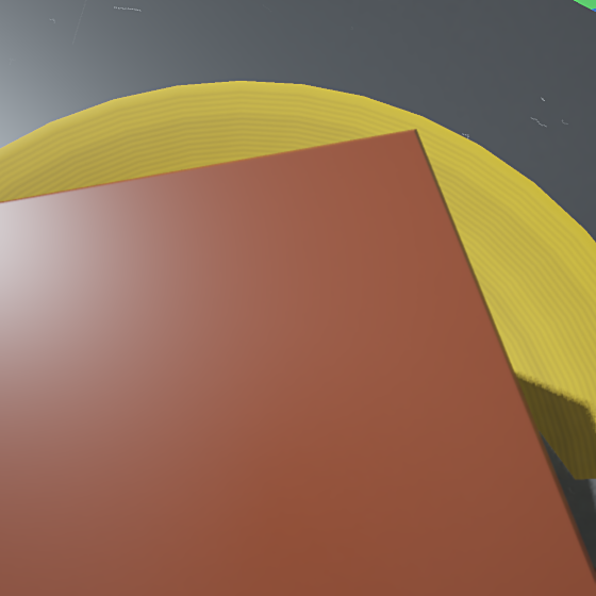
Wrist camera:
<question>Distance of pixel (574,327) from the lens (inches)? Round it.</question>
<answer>approx. 5 inches</answer>
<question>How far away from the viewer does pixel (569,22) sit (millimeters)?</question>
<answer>approx. 175 millimeters</answer>
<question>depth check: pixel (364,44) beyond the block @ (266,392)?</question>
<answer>yes</answer>
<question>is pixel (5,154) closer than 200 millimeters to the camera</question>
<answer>yes</answer>
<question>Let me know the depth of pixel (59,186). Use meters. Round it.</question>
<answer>approx. 0.12 meters</answer>
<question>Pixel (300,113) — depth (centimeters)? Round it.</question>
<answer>approx. 13 centimeters</answer>
